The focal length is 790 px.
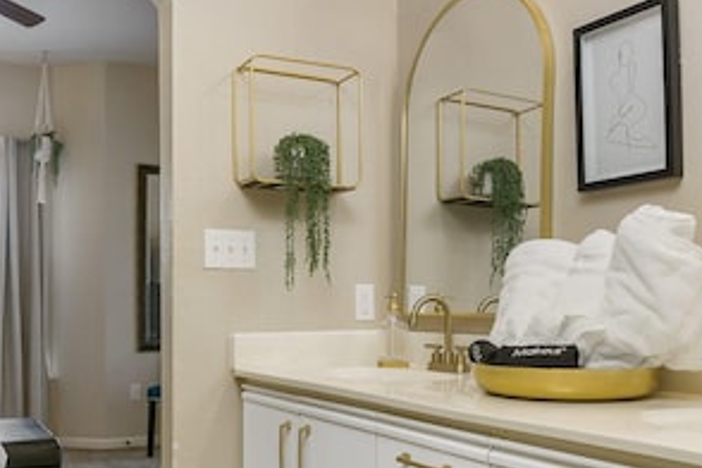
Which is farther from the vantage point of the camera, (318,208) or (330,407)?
(318,208)

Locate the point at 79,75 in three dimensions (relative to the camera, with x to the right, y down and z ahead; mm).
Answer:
(-2008, -1158, 5860)

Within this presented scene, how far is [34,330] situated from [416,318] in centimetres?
402

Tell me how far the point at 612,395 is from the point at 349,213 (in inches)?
48.1

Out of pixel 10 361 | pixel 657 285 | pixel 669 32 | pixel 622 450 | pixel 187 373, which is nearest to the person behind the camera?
pixel 622 450

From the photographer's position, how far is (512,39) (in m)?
2.29

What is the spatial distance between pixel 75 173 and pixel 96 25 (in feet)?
4.07

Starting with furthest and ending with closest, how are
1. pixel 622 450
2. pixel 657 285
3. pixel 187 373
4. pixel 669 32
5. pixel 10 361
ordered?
pixel 10 361, pixel 187 373, pixel 669 32, pixel 657 285, pixel 622 450

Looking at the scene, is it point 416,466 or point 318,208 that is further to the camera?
point 318,208

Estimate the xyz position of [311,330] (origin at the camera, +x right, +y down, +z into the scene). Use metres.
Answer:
(-0.13, 0.31, 2.52)

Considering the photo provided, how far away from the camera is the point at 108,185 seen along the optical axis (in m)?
5.73

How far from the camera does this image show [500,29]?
2325 mm

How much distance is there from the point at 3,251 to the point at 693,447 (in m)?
5.44

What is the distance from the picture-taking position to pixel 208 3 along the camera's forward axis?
96.3 inches

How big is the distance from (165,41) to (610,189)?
135 centimetres

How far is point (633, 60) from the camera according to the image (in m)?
1.92

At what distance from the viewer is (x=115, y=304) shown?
18.6 feet

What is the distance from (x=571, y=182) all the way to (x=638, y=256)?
577mm

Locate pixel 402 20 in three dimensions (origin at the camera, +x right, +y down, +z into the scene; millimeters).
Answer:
(164, -706, 2757)

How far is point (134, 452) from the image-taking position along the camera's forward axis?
539 centimetres

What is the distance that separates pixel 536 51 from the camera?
7.23ft

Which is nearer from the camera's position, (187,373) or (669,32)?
(669,32)

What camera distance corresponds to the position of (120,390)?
564 cm
